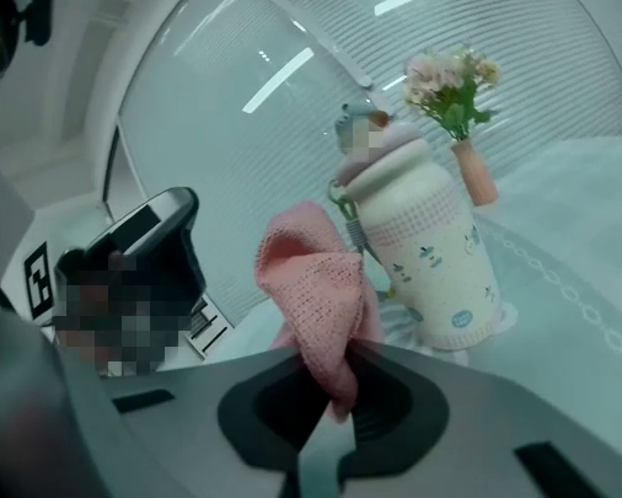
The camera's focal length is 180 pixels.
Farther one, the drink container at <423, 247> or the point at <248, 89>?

The point at <248, 89>

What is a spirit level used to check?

Whether a surface is level or plumb

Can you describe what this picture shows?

A gripper holds a piece of pink cloth near a pale patterned bottle and a small vase of flowers on a light-coloured surface.

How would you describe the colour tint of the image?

Cool, slightly greenish-blue

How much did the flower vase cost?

I can't tell its price from a photo.

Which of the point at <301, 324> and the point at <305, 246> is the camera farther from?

The point at <305, 246>

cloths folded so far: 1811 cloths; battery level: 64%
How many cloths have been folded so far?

So far, 1811 cloths have been folded.

